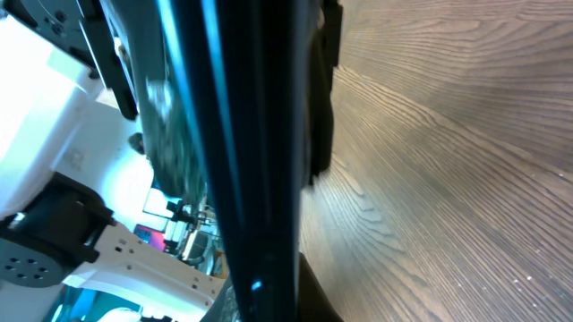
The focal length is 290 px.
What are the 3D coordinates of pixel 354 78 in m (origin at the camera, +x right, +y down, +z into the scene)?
(0.162, -0.189, 0.669)

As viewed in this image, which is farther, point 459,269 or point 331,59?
point 459,269

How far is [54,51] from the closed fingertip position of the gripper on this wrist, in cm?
19.0

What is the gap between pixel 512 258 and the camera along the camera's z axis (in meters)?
0.247

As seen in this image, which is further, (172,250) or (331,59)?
(172,250)

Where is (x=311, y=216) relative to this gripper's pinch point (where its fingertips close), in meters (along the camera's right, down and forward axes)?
(0.059, 0.087, 0.536)

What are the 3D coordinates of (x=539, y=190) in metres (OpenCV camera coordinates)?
(0.219, 0.026, 0.246)

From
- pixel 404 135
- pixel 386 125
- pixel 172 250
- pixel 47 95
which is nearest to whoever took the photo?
pixel 47 95

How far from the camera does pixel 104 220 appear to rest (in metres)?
0.325

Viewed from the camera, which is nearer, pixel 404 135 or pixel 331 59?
pixel 331 59

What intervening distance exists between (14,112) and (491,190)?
406 millimetres

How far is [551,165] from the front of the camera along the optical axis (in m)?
0.244

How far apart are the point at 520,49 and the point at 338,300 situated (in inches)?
15.67

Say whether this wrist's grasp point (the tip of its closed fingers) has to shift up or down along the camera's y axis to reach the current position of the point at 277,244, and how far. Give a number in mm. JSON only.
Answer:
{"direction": "up", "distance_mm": 18}

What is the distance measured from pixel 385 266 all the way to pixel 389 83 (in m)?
0.317

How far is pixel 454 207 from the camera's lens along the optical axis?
0.315 meters

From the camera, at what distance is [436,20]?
1.500 ft

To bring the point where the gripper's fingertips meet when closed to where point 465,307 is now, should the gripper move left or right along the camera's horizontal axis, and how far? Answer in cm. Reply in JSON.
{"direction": "right", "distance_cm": 17.0}

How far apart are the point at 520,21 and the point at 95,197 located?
514 mm

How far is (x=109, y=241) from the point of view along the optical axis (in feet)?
1.055

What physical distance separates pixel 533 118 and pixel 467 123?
2.71 inches

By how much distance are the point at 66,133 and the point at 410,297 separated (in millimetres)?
374

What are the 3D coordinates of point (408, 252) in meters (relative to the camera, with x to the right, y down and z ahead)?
(0.153, 0.113, 0.353)

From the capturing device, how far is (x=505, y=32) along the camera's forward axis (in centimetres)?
33.1

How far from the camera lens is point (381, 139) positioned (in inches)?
19.10

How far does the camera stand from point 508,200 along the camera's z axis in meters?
0.266

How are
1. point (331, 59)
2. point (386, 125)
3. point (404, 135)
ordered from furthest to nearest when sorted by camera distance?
point (386, 125)
point (404, 135)
point (331, 59)
